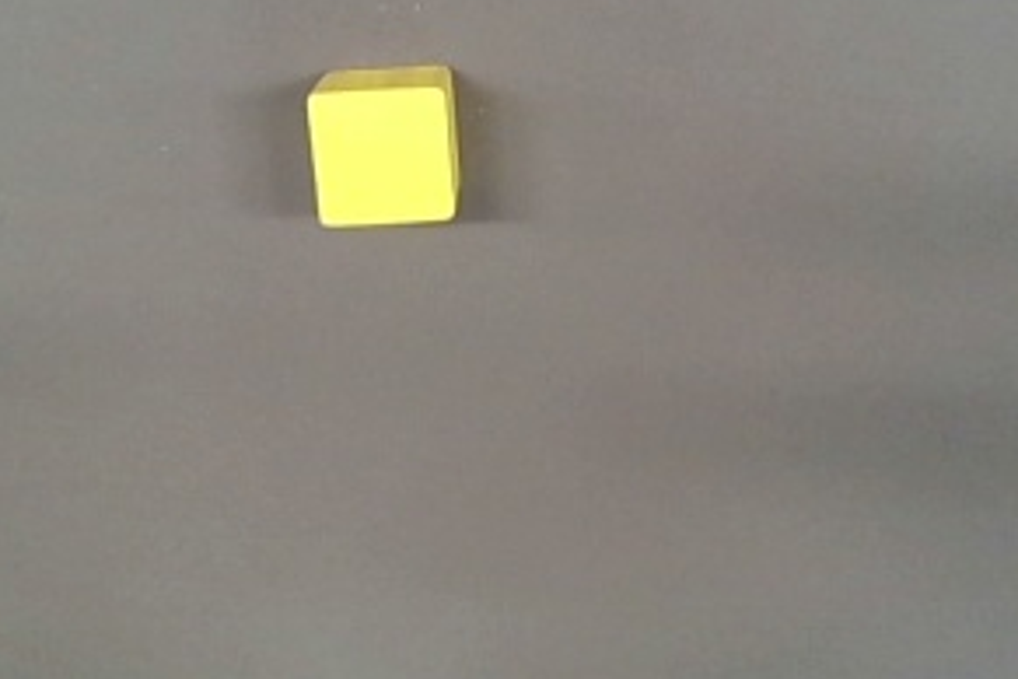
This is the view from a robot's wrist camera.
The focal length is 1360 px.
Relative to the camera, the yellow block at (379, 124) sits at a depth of 48 centimeters.
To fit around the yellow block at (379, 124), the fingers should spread 5 centimeters.
